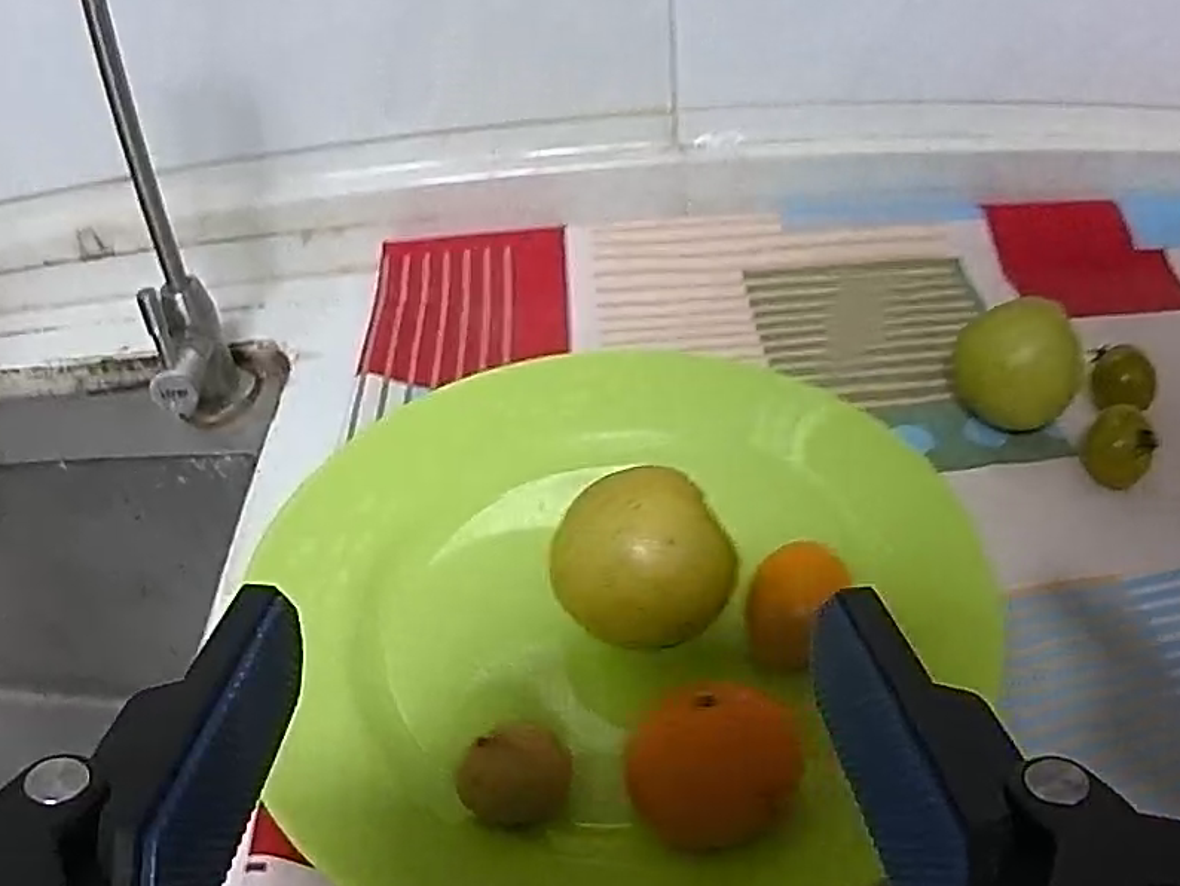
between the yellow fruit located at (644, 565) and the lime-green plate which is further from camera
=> the lime-green plate
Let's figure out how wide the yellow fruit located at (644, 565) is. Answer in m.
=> 0.05 metres
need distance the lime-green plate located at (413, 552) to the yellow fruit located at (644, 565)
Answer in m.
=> 0.09 metres
